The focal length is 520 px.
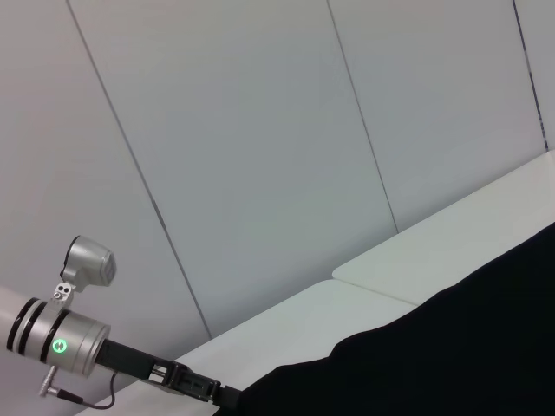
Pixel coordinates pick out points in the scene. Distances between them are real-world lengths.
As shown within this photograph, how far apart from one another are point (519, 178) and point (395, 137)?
0.833ft

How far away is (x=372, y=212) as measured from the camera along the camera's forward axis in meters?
0.947

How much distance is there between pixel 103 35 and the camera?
72.7cm

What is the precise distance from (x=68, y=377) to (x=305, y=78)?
0.580 metres

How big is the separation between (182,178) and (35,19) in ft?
0.934

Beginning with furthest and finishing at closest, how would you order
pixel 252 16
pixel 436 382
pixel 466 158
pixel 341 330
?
pixel 466 158
pixel 252 16
pixel 341 330
pixel 436 382

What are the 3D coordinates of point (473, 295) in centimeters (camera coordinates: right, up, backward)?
(23.0, -10.3, -63.8)

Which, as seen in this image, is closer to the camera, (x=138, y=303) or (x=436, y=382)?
(x=436, y=382)

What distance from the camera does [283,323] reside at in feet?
2.504

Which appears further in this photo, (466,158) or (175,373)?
(466,158)

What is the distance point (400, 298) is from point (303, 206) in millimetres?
255

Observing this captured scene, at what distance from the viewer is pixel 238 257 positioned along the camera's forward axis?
854 millimetres

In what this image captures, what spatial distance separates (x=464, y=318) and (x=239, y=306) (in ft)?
1.268

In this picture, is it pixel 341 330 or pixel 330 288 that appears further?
pixel 330 288

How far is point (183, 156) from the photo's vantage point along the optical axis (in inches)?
31.31

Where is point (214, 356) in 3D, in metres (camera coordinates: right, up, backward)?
(-0.096, -0.208, -0.746)

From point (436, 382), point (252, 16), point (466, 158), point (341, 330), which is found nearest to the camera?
point (436, 382)

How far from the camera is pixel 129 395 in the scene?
73.4 cm

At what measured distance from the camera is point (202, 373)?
0.709m

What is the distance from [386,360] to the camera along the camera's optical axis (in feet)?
1.867

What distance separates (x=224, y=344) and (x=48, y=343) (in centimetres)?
33.0

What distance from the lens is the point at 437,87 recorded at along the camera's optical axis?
0.959m

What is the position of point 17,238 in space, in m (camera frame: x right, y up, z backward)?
(-0.360, -0.040, -0.722)
